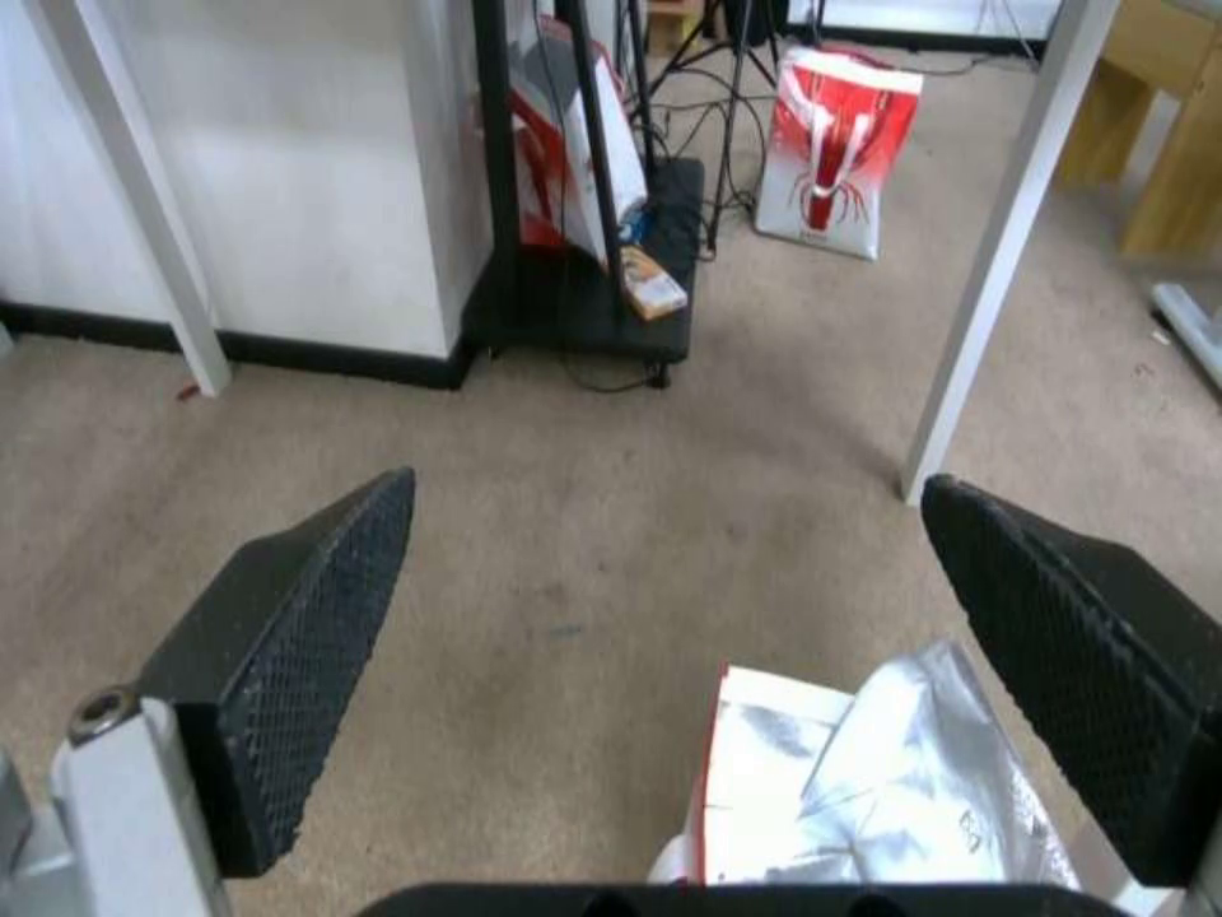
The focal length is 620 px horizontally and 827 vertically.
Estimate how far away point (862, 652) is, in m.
0.790
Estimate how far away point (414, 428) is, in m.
1.035
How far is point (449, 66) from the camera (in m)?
0.969
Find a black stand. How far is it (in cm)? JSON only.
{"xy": [541, 297], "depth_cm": 114.9}
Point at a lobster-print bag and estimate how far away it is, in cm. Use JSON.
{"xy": [842, 116], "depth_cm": 129.0}
